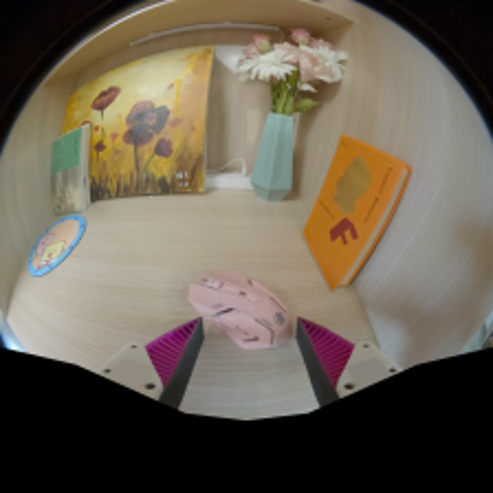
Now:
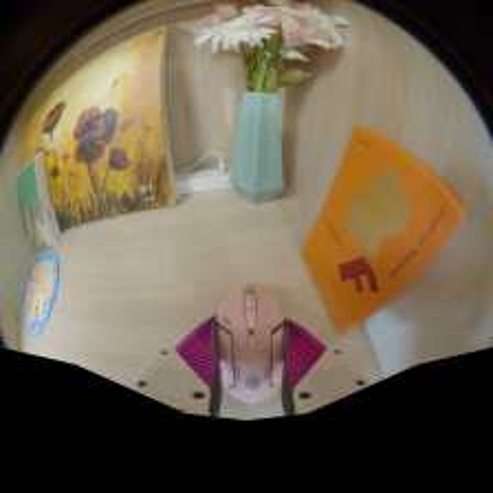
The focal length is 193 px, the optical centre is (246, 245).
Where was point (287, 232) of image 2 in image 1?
[292, 221]
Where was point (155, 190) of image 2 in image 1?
[189, 178]
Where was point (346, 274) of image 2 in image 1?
[335, 234]
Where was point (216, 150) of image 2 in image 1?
[241, 157]
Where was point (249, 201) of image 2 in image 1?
[264, 199]
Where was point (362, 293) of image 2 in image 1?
[347, 244]
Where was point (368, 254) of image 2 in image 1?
[349, 213]
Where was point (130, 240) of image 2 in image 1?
[163, 212]
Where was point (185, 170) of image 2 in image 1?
[214, 170]
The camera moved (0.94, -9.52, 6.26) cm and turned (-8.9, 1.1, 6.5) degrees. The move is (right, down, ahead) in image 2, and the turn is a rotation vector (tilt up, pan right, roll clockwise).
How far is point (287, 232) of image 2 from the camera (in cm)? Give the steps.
Match in image 1: (292, 221)
Lens distortion: small
With the camera's turn undone = (292, 221) rotated by (8.9, -1.1, -6.5) degrees = (285, 185)
Disparity in y = 185 - 232 = -47 px
Pixels from centre = 185 - 245 = -60 px
Depth = (focal length × move down - pixels from centre × move ahead) / disparity = (193 × (-9.52) - (-60) × 6.26) / (-47) = (-1837.36 - (-375.6)) / (-47) = -1461.76 / (-47) = 31.1 cm
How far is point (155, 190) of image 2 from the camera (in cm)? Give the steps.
Match in image 1: (189, 178)
Lens distortion: too large to triangulate
Depth ≈ 31.1 cm
